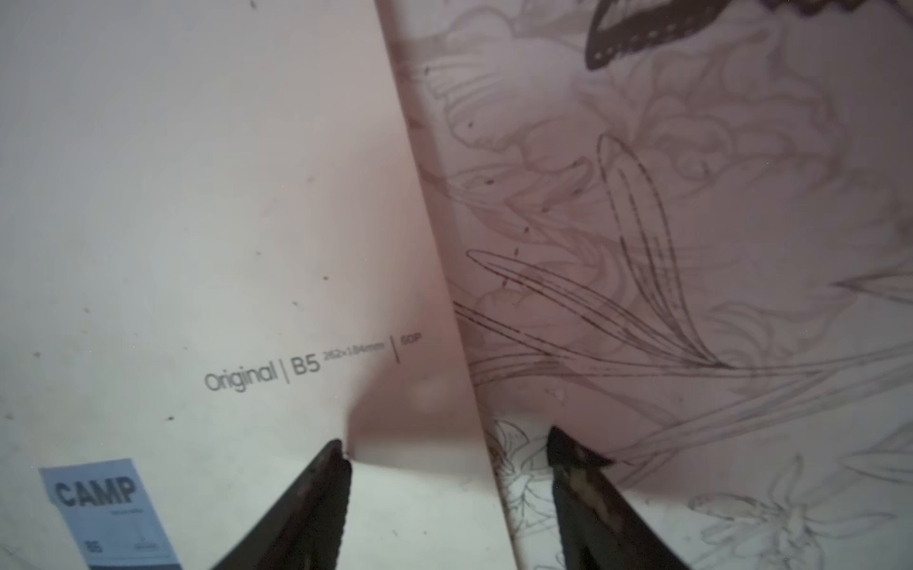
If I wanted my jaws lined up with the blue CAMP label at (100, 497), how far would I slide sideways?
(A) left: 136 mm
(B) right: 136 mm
(A) left: 136 mm

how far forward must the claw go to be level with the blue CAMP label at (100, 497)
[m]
0.013 m

